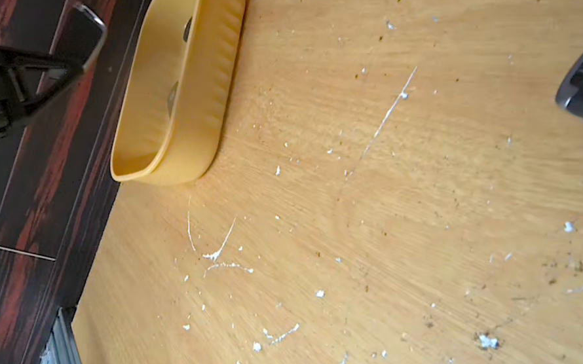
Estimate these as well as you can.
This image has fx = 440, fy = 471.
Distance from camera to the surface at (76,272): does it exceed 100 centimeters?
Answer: no
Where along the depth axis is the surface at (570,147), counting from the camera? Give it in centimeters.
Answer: 23.0 centimeters
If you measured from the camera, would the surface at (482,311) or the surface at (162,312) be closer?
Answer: the surface at (482,311)
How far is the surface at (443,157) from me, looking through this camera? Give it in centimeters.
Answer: 27.2 centimeters
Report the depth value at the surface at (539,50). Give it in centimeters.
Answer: 25.3 centimeters
